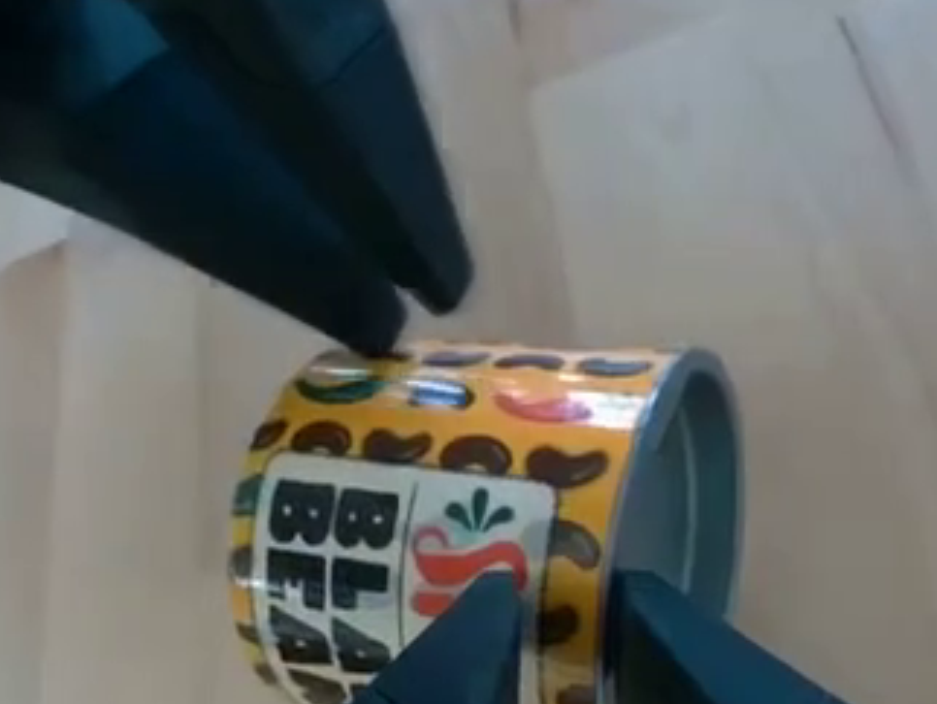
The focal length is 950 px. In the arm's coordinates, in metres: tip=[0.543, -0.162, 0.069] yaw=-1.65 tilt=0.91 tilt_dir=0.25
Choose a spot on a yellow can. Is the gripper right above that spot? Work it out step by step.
Yellow can: at (467, 542)
Where the gripper would land: (560, 612)
Gap right in the image ≈ -0.011 m
Gap up in the image ≈ 0.009 m
Image right, in the arm's axes = (cos(yaw), sin(yaw)) = (cos(-1.65), sin(-1.65)) = (-0.079, -0.997)
Image up, in the arm's axes = (-sin(yaw), cos(yaw)) = (0.997, -0.079)
Move = gap right * image right + gap up * image up = -0.011 * (-0.079, -0.997) + 0.009 * (0.997, -0.079) = (0.010, 0.010) m
New position = tip + move = (0.543, -0.162) + (0.010, 0.010) = (0.553, -0.152) m
Length of the move = sqrt(0.010^2 + 0.010^2) = 0.014 m
Lined up (within 0.02 m)? 0.014 < 0.02, so yes
